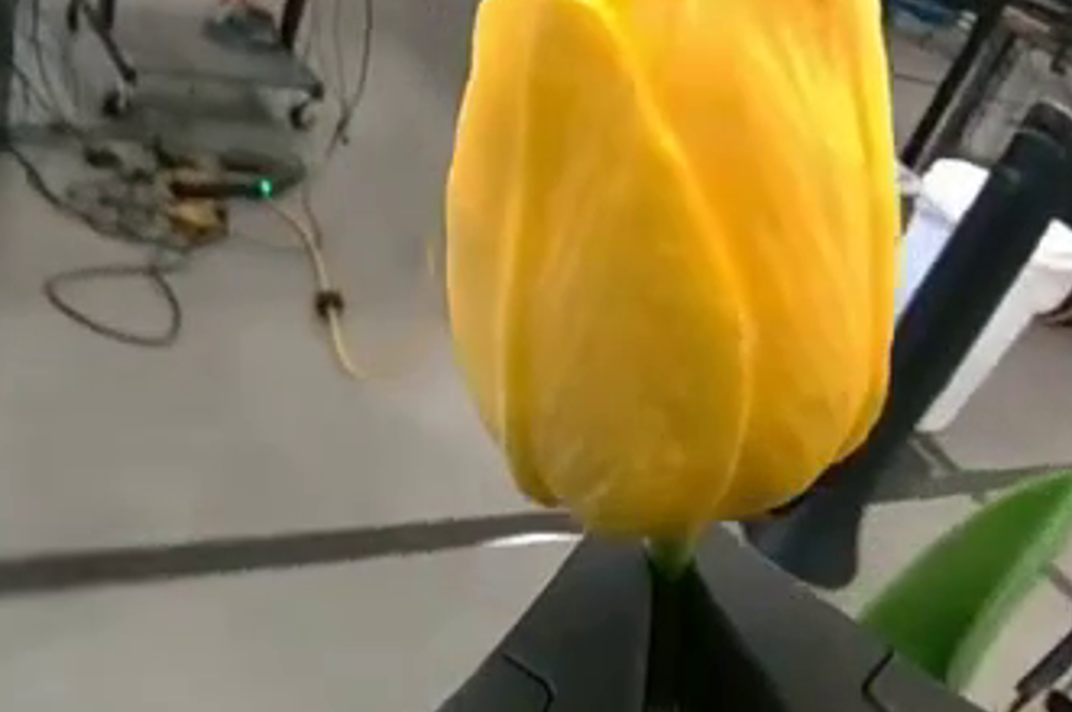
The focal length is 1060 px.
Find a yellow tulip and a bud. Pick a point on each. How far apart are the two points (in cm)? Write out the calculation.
Yellow tulip: pixel (678, 179), depth ≈ 7.9 cm
Bud: pixel (668, 244), depth ≈ 8.0 cm
Gap in the image plane ≈ 0.5 cm
Depth gap = 8.0 - 7.9 = 0.1 cm
Distance = sqrt(gap in the image plane^2 + depth gap^2) = sqrt(0.5^2 + 0.1^2) = 0.5 cm
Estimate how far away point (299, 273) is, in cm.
239.7
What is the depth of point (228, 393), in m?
1.984
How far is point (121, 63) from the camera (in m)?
2.660
